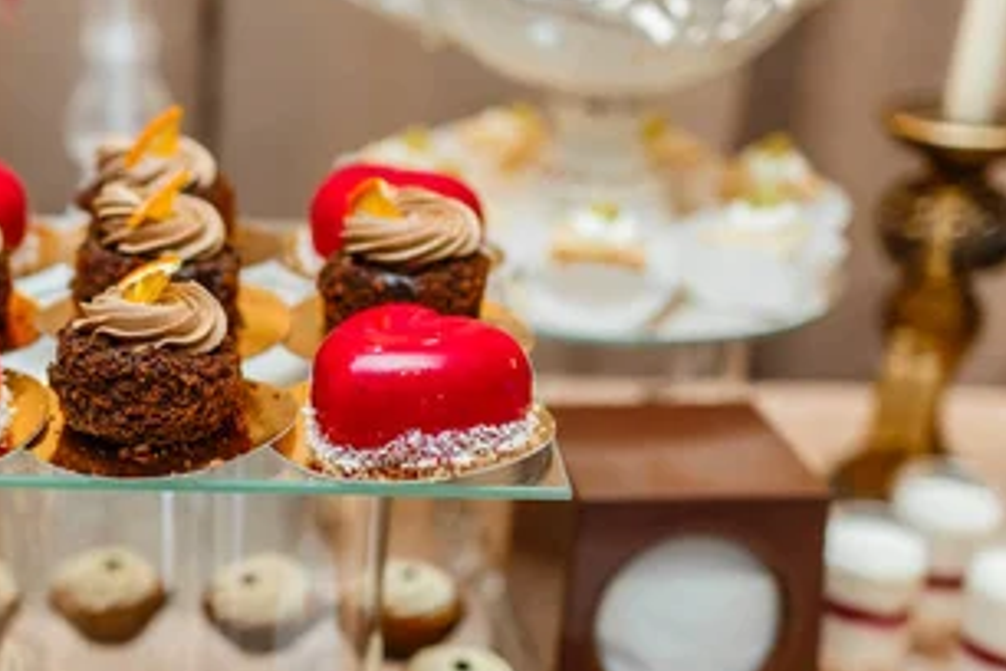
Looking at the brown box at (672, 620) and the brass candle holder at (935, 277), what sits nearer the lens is the brown box.
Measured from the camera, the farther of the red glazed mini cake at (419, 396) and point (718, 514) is point (718, 514).
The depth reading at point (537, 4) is 96.6cm.
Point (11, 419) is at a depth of 80.6cm.
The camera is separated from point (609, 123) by 104.5cm.
